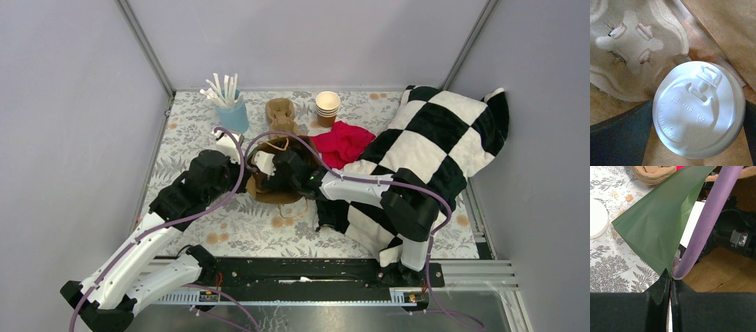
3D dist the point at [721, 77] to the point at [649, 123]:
77 millimetres
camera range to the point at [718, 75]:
112 millimetres
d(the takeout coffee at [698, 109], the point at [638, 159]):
58 millimetres
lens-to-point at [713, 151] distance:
102 millimetres
